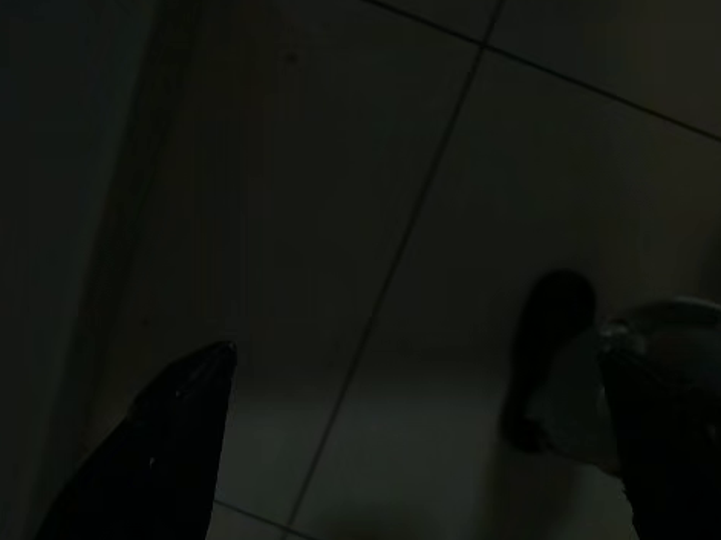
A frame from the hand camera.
Prompt: Estimate how far from the lens pixel x=342, y=318 is. Give it in meters.
Response: about 0.633 meters

Prompt: Depth to pixel x=358, y=505, please. Give it in meters.
Response: about 0.658 meters

Prompt: what depth is pixel x=254, y=2 at
Give it in meters.
Response: about 0.585 meters

Prompt: Give me the range from the camera to pixel x=308, y=52. Give it in meters.
Response: about 0.590 meters

Prompt: Estimate the real-world distance between pixel x=349, y=374 and pixel x=594, y=103. Give it in meters.
Response: about 0.357 meters

Prompt: What's the camera depth reading for pixel x=594, y=103, in meters?
Response: about 0.575 meters

Prompt: How far is pixel x=694, y=132 away from pixel x=254, y=2, in meters?
Response: about 0.428 meters

Prompt: How far away does pixel x=694, y=132 sit from the point where this was shot, in meters?
Response: about 0.569 meters

